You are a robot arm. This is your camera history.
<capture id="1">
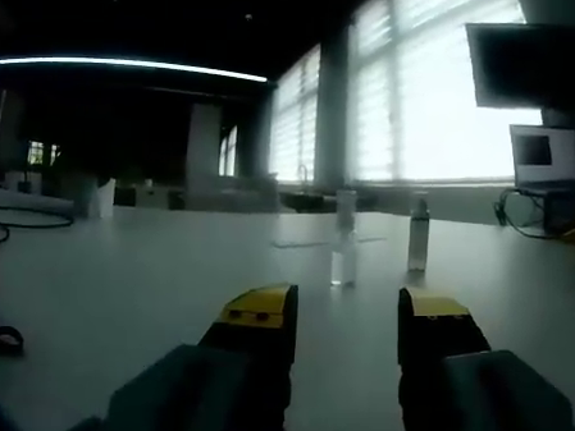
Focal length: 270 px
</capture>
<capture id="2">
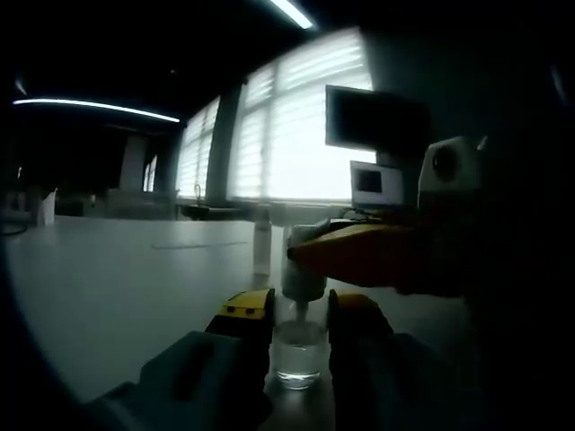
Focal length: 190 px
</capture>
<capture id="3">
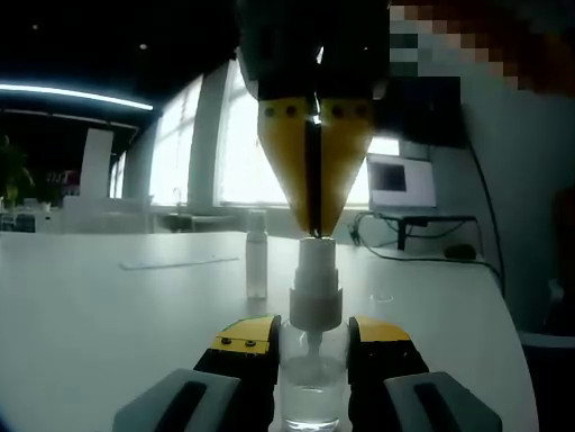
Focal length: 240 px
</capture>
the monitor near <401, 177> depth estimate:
0.93 metres
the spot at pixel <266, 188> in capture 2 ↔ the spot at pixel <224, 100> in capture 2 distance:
1.92 metres
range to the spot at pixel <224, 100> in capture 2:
2.62 metres
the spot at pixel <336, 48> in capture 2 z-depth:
1.42 metres
